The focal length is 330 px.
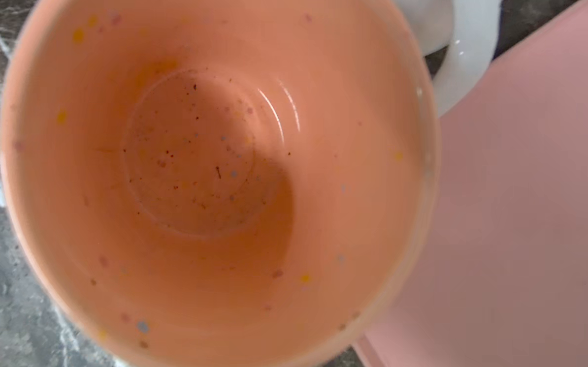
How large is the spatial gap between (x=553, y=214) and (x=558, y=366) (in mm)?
73

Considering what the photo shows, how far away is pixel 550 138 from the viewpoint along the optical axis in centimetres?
21.1

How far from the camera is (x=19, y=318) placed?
157mm

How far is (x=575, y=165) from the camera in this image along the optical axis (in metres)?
0.213

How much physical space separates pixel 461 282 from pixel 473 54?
118 mm

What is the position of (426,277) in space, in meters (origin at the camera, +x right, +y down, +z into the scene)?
(0.067, 0.046, 0.196)

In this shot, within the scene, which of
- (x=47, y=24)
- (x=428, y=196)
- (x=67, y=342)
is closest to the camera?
(x=47, y=24)

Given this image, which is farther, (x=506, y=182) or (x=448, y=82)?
(x=506, y=182)

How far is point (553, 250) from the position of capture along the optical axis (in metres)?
0.209

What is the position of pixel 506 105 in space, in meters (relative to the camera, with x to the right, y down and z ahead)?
(0.114, -0.042, 0.207)

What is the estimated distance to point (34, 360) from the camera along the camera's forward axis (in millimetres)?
158

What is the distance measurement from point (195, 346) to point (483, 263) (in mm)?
181

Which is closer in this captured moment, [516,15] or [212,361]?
[212,361]

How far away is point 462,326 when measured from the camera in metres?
0.199

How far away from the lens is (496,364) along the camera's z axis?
0.662 feet

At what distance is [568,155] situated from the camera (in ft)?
0.698

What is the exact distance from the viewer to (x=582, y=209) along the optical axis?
21.3 cm

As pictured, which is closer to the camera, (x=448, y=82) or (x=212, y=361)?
(x=212, y=361)

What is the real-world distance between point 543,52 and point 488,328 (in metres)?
0.145

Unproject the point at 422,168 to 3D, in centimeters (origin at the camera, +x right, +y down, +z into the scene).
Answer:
(2.5, -0.3, 7.4)

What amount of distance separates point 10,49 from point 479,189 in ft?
0.896

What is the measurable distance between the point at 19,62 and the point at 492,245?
221 millimetres

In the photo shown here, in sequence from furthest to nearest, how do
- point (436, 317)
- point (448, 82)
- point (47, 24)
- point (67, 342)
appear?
1. point (436, 317)
2. point (67, 342)
3. point (448, 82)
4. point (47, 24)
